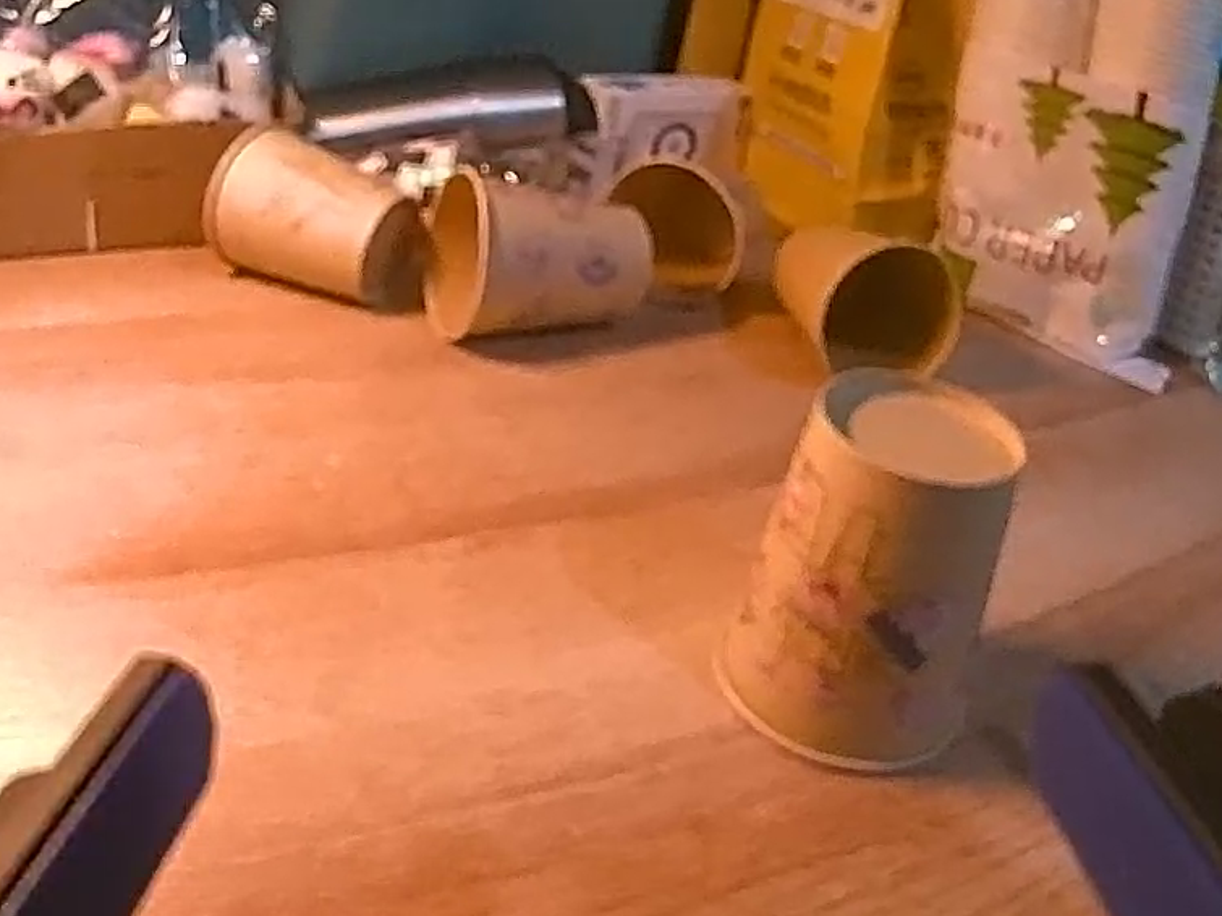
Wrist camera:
Which image direction, left or right, takes a centred tool toward the cup? Return JSON.
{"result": "right"}

Taking x to grow rightward, would the offset dx = x_object - x_centre for the cup be positive or negative? Return JSON.
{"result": "positive"}

